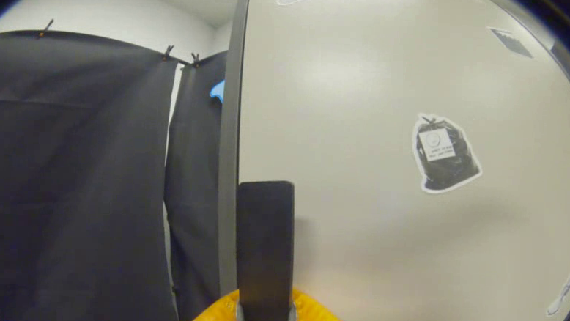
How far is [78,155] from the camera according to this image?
0.538 meters

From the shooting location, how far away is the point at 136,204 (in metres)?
0.664

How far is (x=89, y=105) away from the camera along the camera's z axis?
1.904 ft

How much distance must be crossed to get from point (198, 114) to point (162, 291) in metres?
0.741

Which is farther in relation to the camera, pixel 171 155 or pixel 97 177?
pixel 171 155

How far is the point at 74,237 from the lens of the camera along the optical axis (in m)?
0.470

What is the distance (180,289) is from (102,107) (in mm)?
778

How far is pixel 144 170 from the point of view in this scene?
2.362ft

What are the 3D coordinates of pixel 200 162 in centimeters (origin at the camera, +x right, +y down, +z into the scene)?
(-27.4, 0.1, 73.7)

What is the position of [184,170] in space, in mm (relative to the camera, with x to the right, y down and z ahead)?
(-337, 29, 749)

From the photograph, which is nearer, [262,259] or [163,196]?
[262,259]

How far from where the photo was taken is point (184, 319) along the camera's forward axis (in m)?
0.597

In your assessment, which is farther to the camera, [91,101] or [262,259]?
[91,101]

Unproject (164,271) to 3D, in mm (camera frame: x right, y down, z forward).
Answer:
(-422, 427, 659)

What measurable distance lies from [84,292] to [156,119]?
2.464 feet

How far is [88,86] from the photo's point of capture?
1.877 feet

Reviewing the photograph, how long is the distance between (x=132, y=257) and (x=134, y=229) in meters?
0.111

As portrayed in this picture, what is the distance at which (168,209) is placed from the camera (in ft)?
2.367

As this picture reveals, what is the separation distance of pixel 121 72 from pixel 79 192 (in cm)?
52.3

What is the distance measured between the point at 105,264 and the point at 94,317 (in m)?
0.235

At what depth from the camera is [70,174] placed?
50.7 centimetres
